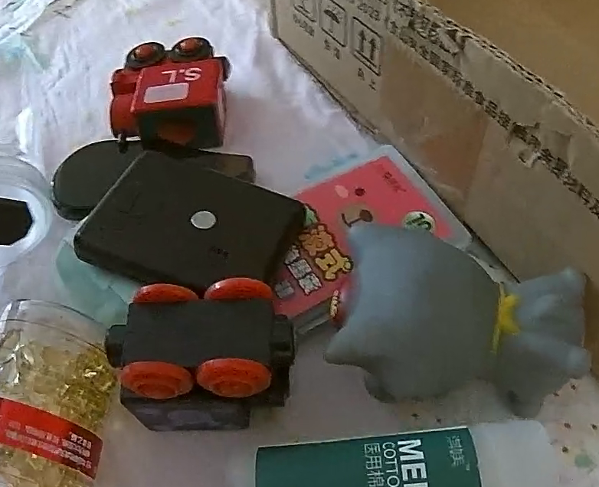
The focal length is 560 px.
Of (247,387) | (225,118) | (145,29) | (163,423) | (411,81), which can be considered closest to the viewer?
(247,387)

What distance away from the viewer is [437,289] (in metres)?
0.15

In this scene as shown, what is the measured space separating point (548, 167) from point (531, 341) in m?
0.05

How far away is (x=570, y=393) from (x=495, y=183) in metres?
0.08

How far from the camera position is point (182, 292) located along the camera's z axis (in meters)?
0.15

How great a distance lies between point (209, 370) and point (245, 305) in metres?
0.02

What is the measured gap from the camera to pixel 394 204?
209mm

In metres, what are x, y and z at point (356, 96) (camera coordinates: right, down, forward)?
(0.022, -0.063, 0.236)

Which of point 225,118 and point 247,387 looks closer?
point 247,387

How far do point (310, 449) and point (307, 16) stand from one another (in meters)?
0.19

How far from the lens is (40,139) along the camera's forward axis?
0.855 ft

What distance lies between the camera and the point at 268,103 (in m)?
0.26

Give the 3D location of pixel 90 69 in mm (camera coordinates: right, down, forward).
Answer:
(-115, -99, 289)

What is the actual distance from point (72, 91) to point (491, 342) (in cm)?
24.4

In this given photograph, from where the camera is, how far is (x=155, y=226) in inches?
7.32

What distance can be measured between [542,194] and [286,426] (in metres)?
0.11

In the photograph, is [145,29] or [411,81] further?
[145,29]

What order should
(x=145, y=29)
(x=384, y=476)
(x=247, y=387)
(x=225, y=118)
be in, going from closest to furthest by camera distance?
(x=384, y=476) → (x=247, y=387) → (x=225, y=118) → (x=145, y=29)

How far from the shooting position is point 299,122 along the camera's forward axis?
0.25 meters

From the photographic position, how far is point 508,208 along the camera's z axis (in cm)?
17.6

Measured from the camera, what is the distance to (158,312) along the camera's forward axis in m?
0.15

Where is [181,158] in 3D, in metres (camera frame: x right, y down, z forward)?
(-0.048, -0.036, 0.227)

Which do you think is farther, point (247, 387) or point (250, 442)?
point (250, 442)
